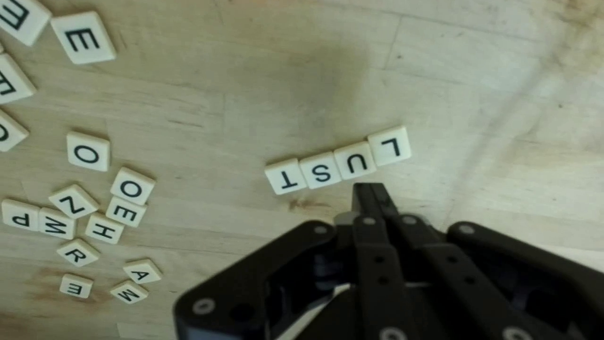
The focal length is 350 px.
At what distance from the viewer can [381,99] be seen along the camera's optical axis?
0.162m

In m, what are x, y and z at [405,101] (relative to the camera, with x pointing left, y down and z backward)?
(-0.047, -0.033, -0.163)

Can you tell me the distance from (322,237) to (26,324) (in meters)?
0.295

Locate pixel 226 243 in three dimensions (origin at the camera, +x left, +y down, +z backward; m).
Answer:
(0.050, 0.046, -0.221)

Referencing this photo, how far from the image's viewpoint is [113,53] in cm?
14.5

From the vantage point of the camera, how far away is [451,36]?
0.477ft

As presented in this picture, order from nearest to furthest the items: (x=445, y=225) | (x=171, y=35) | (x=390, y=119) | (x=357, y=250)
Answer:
(x=357, y=250) < (x=171, y=35) < (x=390, y=119) < (x=445, y=225)

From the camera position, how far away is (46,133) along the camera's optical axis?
171mm

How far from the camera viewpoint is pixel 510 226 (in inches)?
8.40

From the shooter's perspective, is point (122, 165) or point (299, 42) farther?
point (122, 165)

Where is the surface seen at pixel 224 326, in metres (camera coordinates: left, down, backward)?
(0.019, 0.037, -0.084)

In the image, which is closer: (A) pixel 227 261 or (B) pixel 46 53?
(B) pixel 46 53

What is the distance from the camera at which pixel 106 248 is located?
0.223 meters

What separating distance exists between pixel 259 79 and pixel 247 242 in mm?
109

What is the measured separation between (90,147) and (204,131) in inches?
2.22

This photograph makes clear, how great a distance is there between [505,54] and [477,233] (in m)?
0.084

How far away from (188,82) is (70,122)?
0.064 meters

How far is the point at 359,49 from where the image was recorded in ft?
0.487

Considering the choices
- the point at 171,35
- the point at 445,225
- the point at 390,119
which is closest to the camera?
the point at 171,35

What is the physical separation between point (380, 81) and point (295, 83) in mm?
39

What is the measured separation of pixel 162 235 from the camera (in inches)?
8.53

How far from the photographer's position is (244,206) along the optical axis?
0.202 metres

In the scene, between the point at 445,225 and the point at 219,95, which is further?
the point at 445,225
